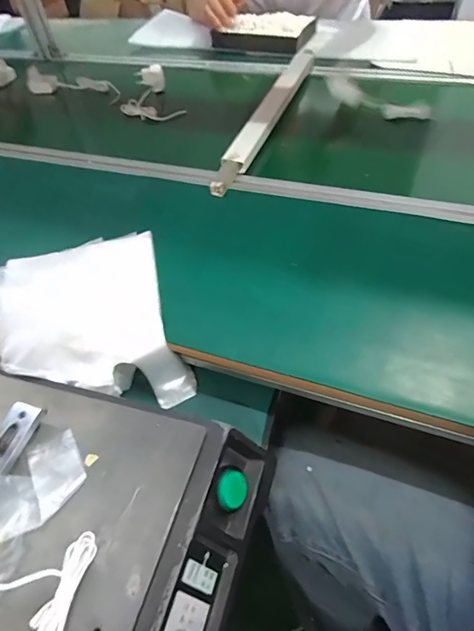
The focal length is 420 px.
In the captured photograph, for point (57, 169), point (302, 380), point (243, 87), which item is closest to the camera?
point (302, 380)

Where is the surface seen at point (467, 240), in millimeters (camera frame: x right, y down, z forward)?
(307, -100, 565)

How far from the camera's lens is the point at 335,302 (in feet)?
1.67

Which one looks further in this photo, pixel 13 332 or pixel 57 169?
pixel 57 169

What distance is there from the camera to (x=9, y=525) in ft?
1.18

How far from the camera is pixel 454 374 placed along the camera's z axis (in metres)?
0.44

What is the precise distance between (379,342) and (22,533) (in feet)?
1.28

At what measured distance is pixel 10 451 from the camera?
395 mm

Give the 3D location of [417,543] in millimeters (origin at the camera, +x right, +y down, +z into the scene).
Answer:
(198, 251, 466)

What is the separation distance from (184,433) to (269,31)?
3.243 ft

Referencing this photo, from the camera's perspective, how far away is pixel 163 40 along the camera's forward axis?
1.15m

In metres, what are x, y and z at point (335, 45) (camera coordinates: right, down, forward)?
(0.256, -0.701, 1.100)

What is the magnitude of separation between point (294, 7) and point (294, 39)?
399 millimetres

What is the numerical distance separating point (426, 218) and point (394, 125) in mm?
308

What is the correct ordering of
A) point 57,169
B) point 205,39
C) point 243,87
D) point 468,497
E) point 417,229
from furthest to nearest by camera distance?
point 205,39 → point 243,87 → point 57,169 → point 417,229 → point 468,497

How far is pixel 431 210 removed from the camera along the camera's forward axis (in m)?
0.58

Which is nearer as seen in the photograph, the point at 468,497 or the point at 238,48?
the point at 468,497

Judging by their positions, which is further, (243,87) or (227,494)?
(243,87)

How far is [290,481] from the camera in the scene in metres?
0.53

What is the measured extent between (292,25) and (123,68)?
440 millimetres

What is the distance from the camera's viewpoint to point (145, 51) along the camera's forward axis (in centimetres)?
108.2

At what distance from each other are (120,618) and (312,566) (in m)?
0.30

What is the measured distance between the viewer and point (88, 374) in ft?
1.64
